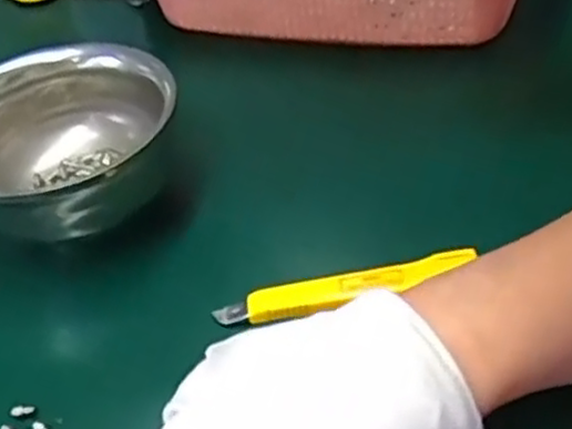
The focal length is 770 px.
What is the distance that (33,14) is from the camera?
64.5 centimetres

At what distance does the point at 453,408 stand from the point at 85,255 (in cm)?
24.6

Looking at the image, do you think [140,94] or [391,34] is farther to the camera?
[391,34]

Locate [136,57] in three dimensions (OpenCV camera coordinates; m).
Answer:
(-0.081, -0.086, 0.445)

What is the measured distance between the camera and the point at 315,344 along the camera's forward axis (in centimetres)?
26.3

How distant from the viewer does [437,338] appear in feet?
0.799

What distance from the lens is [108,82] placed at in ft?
1.488

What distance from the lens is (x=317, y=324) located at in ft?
0.884

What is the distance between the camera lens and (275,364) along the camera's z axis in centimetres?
26.0

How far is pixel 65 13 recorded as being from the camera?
639mm

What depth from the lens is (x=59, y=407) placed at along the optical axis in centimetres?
41.5

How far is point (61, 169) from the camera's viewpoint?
0.455 m

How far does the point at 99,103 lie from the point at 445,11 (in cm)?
22.3

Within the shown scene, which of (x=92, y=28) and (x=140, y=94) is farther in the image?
(x=92, y=28)

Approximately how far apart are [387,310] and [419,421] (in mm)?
41

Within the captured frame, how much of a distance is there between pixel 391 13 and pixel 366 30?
0.023m

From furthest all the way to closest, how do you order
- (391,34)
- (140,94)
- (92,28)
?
(92,28) → (391,34) → (140,94)

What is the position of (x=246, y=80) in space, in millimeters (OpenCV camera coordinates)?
(-28, -97, 583)

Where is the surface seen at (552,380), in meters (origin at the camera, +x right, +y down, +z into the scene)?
(0.100, 0.062, 0.278)

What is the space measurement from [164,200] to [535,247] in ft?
0.721

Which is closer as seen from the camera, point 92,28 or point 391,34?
point 391,34

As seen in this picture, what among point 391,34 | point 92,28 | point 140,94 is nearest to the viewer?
point 140,94

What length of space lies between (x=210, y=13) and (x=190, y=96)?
0.236 feet
